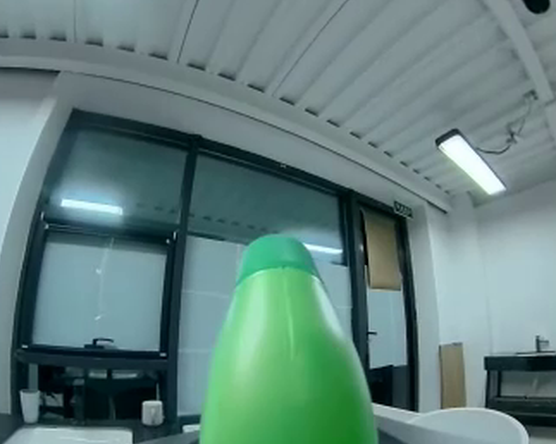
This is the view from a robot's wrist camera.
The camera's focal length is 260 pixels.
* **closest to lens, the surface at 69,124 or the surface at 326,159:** The surface at 69,124
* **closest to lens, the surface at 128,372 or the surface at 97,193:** The surface at 128,372
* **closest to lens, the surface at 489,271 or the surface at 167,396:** The surface at 167,396
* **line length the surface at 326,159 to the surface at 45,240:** 2.13m
